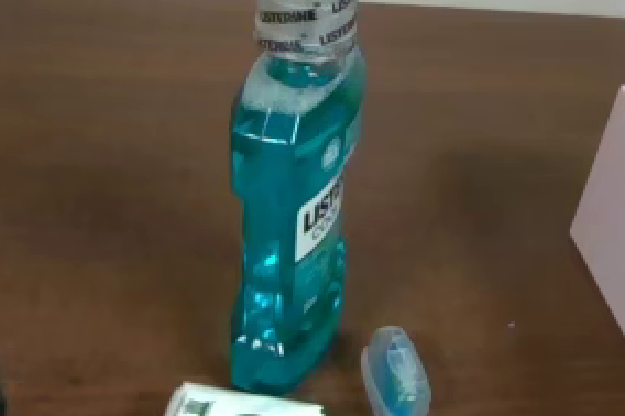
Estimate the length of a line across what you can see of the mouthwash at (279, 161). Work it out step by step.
True size ≈ 4.0 cm
Edge pixels: (230, 157), (344, 168)
Size in the image = √((344 - 230)² + (168 - 157)²) = 115 px
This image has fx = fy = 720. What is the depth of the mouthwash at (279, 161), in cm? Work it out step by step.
Distance from the camera = focal length · true size / size in the image = 720 · 4.0 / 115 = 25.0 cm
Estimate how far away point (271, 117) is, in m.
0.22
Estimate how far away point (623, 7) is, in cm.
65.3
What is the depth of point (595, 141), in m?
0.47
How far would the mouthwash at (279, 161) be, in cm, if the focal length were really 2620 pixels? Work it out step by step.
Distance from the camera = focal length · true size / size in the image = 2620 · 4.0 / 115 = 91.1 cm
